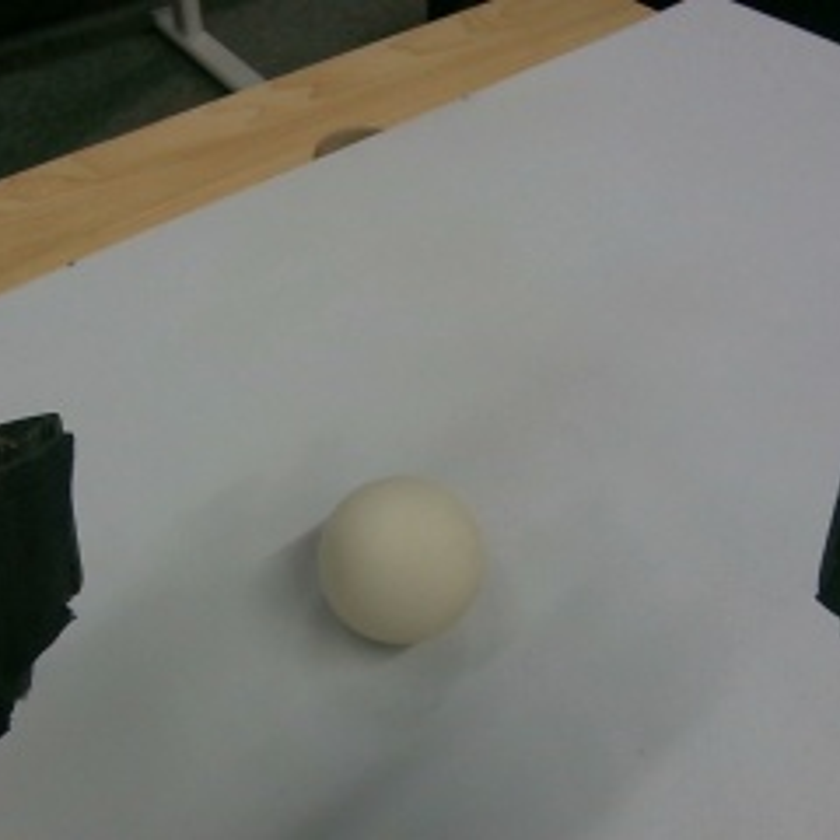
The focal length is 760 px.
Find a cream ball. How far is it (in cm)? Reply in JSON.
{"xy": [397, 561], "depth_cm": 16.7}
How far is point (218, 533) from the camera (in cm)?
20.8
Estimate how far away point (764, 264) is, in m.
0.290
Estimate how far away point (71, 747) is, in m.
0.172
